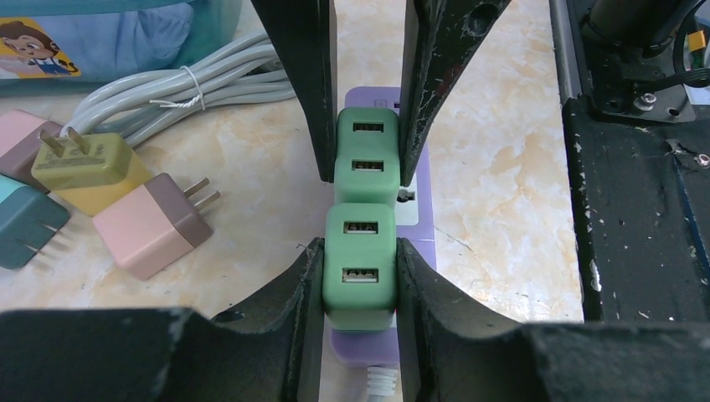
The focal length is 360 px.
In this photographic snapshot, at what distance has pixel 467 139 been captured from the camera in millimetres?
254

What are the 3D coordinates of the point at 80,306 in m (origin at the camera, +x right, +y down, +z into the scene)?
(-0.153, 0.058, 0.195)

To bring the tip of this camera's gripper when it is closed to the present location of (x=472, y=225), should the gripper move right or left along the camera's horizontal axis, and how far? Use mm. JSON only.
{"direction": "right", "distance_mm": 68}

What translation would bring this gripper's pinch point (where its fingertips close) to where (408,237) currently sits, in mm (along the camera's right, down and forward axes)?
(23, -1, 28)

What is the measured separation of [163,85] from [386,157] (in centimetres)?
16.3

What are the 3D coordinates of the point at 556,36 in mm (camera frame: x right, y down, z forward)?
(174, -146, 319)

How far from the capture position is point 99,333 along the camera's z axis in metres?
0.033

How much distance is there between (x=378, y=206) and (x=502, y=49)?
9.56 inches

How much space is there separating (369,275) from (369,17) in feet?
0.913

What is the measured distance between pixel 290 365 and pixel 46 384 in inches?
1.45

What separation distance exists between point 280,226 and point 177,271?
0.061m

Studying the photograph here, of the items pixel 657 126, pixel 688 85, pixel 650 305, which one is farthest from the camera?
pixel 688 85

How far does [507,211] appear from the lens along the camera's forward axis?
0.735ft

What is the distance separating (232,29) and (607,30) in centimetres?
30.3

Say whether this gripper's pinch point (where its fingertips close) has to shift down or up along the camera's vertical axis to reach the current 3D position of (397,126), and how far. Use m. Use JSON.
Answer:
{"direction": "up", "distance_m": 0.050}

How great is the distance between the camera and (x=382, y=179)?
0.452ft

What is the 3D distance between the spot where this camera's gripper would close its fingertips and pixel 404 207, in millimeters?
46

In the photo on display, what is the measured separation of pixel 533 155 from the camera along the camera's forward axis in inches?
9.74

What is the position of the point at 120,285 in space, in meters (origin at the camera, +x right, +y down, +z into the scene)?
(-0.132, 0.046, 0.196)

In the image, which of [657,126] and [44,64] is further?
[657,126]

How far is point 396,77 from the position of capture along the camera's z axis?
0.285 metres

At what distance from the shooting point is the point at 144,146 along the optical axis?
24.5 cm

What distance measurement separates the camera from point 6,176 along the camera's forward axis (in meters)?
0.205

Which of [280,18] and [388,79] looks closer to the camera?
[280,18]

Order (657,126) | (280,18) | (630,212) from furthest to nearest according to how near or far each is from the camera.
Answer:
1. (657,126)
2. (630,212)
3. (280,18)

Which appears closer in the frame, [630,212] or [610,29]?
[630,212]

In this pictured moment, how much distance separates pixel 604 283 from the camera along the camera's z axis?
7.87 inches
